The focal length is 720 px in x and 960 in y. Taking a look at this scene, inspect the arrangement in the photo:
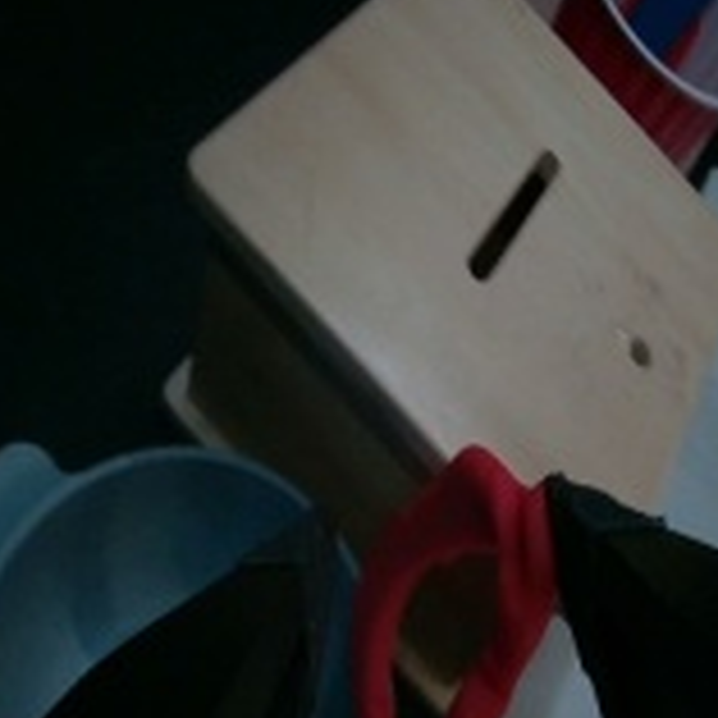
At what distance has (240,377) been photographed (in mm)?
277

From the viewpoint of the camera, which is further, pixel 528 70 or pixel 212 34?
pixel 212 34

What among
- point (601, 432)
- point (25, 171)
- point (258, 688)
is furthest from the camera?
point (25, 171)

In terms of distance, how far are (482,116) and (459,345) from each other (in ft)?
0.258

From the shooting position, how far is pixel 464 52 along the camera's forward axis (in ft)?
0.917

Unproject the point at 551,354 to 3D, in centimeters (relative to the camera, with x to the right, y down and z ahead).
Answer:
(6.5, -0.1, 23.8)

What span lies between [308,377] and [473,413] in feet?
0.198

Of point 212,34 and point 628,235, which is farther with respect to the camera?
point 212,34

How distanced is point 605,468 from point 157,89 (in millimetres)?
276

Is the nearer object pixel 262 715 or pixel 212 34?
pixel 262 715

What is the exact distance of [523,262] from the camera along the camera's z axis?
0.817 feet

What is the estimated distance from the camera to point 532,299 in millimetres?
244

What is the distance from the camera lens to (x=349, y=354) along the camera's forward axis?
216 mm

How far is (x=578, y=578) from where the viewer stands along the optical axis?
124 millimetres

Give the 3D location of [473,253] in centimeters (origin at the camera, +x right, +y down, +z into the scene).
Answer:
(4.0, -2.7, 24.5)

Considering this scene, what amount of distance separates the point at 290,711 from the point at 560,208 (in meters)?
0.193

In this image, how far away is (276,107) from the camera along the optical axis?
23.9cm

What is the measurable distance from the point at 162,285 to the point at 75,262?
3.8cm

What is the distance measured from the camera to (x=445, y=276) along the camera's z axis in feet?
0.774

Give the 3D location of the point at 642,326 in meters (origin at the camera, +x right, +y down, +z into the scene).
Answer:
(0.105, -0.009, 0.256)

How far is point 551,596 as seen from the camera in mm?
131

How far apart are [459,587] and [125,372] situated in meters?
0.164

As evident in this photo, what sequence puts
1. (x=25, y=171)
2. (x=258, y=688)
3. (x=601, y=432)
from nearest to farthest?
1. (x=258, y=688)
2. (x=601, y=432)
3. (x=25, y=171)
